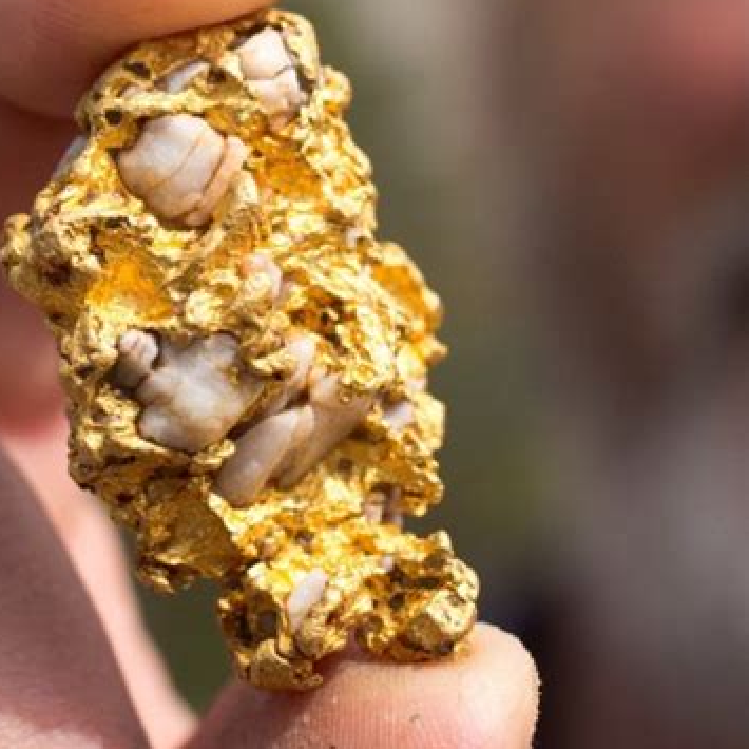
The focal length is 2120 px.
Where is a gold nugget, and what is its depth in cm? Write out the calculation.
Location: (250, 353)
Opposite edges: (155, 43), (319, 682)
Span in the image = sqrt((319 - 155)^2 + (682 - 43)^2) = 660 px
True span: about 4.5 cm
Distance = focal length * true span / span in the image = 2120 * 4.5 / 660 = 14.5 cm
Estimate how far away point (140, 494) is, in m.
0.14
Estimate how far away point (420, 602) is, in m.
0.14
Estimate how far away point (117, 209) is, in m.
0.14
